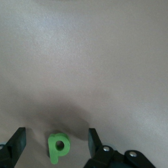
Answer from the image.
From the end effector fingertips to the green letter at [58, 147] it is 1.6cm.
